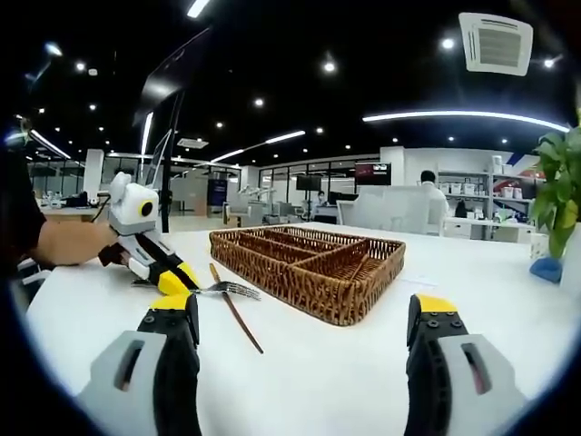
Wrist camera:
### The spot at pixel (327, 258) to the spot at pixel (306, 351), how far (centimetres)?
16.7 cm

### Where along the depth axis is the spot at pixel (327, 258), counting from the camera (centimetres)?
29.4 cm

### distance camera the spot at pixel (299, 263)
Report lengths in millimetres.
245 mm

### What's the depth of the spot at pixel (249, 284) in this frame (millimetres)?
273 mm

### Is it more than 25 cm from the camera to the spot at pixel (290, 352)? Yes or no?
no

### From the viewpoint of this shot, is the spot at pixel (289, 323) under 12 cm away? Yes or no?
no

